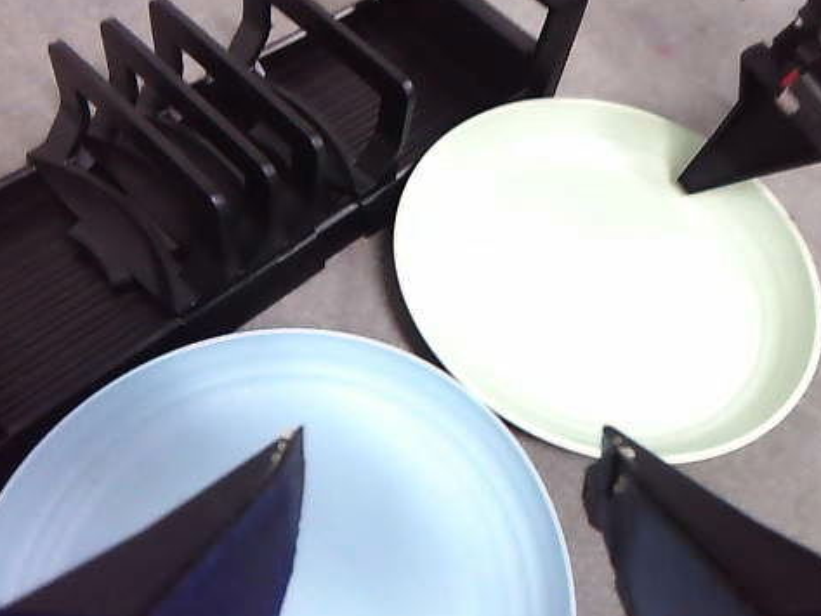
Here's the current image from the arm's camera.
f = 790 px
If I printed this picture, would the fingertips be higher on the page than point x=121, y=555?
Yes.

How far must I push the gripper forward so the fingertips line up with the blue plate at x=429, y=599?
12.8 cm.

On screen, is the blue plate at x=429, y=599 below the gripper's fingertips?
Yes.

